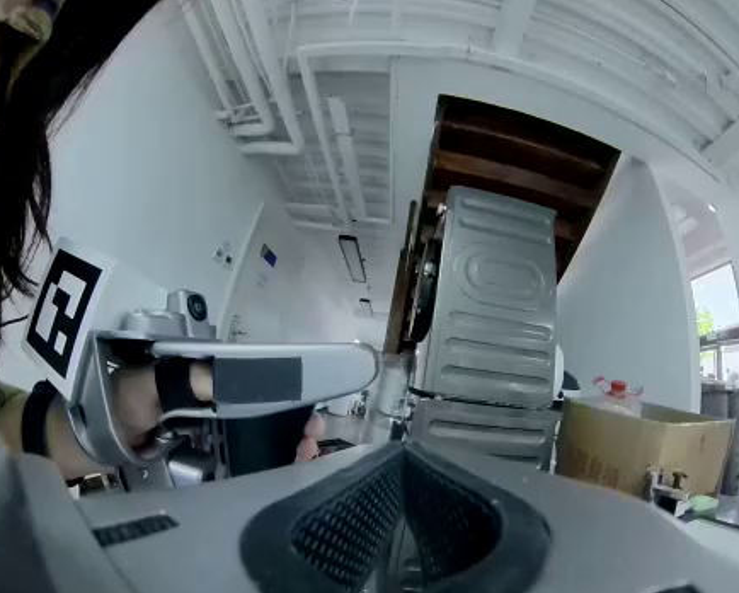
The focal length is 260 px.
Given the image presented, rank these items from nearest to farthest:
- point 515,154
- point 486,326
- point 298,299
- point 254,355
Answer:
point 254,355
point 486,326
point 515,154
point 298,299

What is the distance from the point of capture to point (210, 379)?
93mm

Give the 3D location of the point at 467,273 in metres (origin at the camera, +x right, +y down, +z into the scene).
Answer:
(0.341, -0.084, 0.858)

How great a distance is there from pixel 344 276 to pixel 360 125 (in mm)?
2441

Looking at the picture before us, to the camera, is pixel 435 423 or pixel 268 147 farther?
pixel 268 147

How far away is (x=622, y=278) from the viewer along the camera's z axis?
115.2cm

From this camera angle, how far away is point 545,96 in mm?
990

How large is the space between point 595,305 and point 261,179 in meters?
2.73

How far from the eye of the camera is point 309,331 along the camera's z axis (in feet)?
11.29

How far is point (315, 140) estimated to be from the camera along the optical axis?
179.9cm

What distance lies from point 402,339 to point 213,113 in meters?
2.44

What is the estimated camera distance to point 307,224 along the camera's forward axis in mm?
2706

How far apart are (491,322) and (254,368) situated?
2.751 feet

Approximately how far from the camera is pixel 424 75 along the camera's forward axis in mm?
1109

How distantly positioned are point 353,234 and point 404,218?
2.133 feet

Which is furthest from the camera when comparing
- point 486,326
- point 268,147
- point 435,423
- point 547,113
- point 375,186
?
point 375,186

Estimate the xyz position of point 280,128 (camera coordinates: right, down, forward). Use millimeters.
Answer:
(-669, -1203, 1688)

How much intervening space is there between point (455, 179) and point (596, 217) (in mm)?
1132

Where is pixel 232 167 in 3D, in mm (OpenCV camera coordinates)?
(-989, -911, 1684)

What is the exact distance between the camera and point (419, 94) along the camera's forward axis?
1.22m

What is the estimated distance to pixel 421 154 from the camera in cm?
160.4

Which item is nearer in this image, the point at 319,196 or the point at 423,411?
the point at 423,411

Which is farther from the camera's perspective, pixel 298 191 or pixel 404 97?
pixel 298 191
